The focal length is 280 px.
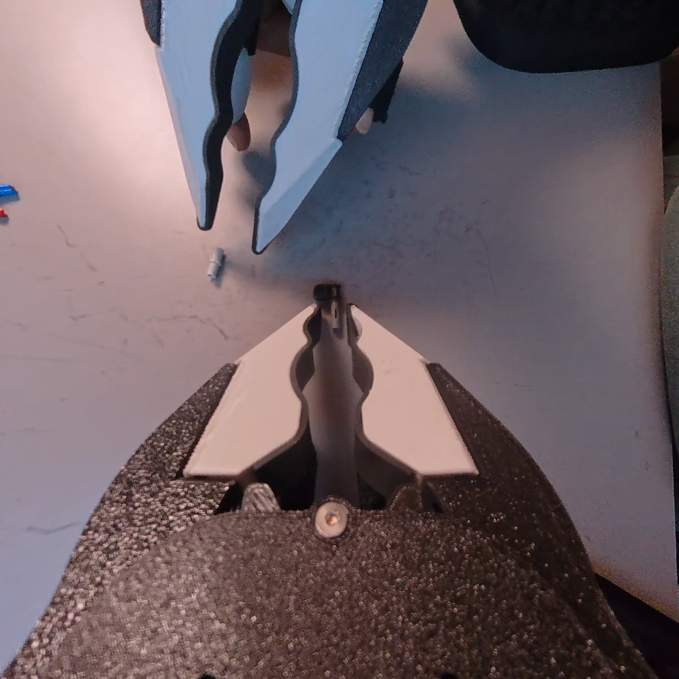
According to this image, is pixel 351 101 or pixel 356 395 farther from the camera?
pixel 356 395

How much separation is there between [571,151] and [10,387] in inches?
13.95

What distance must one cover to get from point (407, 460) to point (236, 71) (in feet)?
0.58

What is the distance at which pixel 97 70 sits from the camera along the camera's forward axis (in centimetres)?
16.6

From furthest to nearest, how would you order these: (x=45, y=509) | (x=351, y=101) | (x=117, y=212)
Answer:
(x=117, y=212) → (x=45, y=509) → (x=351, y=101)

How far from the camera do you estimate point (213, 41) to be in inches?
3.91

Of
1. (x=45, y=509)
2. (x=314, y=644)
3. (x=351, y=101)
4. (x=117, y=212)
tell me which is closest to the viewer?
(x=314, y=644)

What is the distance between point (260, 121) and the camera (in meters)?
0.17

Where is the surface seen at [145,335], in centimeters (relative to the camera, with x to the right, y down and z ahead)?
(-9.9, -0.2, 14.5)

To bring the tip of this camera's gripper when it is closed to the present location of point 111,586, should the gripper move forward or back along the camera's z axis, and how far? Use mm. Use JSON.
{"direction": "back", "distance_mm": 108}

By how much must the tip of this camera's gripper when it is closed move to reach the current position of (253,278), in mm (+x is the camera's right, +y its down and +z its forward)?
(-48, -19, 4)

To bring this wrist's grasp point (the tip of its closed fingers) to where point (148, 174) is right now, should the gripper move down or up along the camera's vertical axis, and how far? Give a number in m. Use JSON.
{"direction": "up", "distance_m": 0.078}

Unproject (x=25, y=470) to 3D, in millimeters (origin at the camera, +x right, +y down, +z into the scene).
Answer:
(-142, 59, 129)

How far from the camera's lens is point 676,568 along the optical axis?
168mm

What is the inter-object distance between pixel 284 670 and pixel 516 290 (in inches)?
7.58

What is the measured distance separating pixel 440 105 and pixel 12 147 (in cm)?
25.2

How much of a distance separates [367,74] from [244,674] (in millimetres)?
154

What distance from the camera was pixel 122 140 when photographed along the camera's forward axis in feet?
0.53

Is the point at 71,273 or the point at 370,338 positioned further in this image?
the point at 71,273

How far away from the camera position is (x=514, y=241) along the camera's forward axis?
0.589 ft

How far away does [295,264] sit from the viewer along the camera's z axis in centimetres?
16.1

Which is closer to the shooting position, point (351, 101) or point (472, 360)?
point (351, 101)

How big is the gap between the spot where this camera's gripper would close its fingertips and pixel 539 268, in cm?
13.1

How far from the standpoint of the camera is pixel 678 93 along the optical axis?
0.731 ft

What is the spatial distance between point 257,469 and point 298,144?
0.12m

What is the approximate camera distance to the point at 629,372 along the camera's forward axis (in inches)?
6.79

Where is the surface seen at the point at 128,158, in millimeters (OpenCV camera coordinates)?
(-118, -101, 159)
